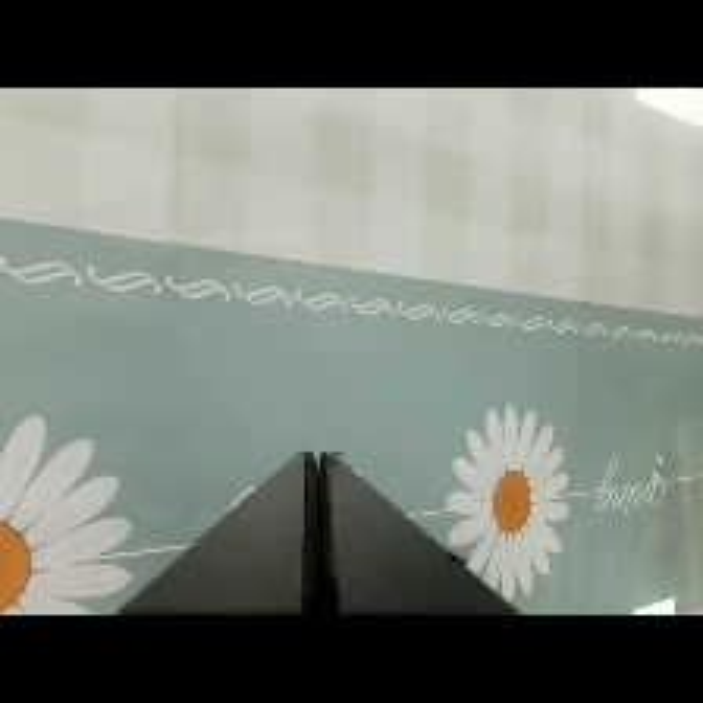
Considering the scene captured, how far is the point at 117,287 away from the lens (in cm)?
31.3

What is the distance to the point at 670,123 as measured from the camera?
1.973 feet

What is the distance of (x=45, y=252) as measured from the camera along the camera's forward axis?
29.5 cm

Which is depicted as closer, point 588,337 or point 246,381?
point 246,381

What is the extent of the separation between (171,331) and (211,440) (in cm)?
5.3

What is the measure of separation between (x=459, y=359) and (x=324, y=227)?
4.73 inches

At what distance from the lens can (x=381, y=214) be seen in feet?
1.333

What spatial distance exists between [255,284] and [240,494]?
98mm

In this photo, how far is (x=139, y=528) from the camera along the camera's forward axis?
31.6 cm

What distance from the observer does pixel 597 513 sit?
0.531 meters

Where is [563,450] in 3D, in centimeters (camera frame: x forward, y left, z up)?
(50.6, -15.8, -5.8)

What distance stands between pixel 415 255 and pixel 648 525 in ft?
1.010

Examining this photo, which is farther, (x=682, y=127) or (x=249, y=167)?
(x=682, y=127)

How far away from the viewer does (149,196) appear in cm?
32.3

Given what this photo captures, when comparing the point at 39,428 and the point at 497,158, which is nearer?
the point at 39,428

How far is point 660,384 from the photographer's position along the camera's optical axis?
1.924 ft

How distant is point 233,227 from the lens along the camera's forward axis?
0.349 metres

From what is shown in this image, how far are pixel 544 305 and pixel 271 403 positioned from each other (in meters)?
0.224

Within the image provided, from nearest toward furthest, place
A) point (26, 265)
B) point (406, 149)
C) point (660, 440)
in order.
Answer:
1. point (26, 265)
2. point (406, 149)
3. point (660, 440)

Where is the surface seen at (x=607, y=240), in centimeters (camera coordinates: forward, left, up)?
(54.2, -20.1, 8.9)

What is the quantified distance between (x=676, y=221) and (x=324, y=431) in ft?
1.275

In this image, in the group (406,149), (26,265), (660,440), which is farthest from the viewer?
(660,440)

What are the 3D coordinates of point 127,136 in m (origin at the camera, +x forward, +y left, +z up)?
(0.317, 0.084, 0.096)
